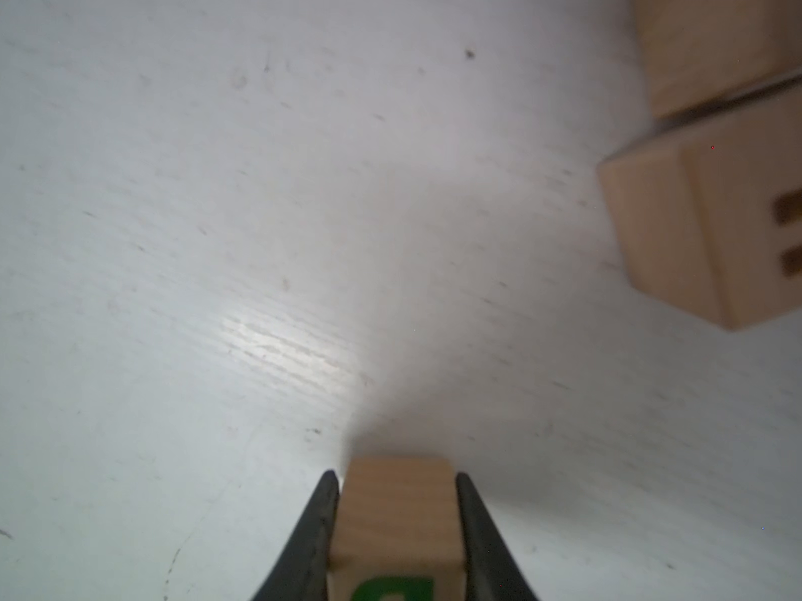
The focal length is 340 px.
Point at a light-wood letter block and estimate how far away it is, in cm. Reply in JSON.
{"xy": [714, 46], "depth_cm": 5.5}
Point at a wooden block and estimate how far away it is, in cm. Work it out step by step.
Pixel: (396, 553)
Opposite edges: (334, 529), (461, 529)
Size in pixels = 461 − 334 = 127 px
True size ≈ 2.8 cm
Depth = focal length × true size / size in pixels = 340 × 2.8 / 127 = 7.5 cm
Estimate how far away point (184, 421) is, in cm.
10.6
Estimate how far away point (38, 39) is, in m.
0.084
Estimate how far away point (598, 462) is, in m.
0.096
